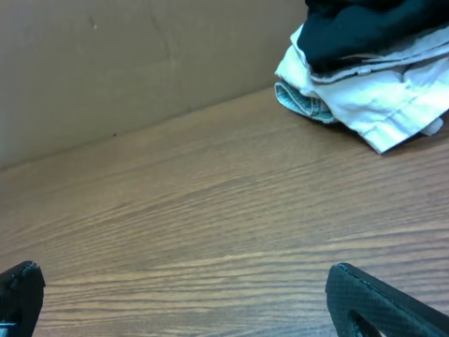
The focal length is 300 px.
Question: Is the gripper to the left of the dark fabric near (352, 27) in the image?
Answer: yes

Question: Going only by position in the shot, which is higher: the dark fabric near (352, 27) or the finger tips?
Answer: the dark fabric near (352, 27)

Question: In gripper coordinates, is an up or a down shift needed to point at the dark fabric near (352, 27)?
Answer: up

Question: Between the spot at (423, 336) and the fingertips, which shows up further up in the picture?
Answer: the fingertips

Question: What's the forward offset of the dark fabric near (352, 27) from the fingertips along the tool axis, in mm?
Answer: 270

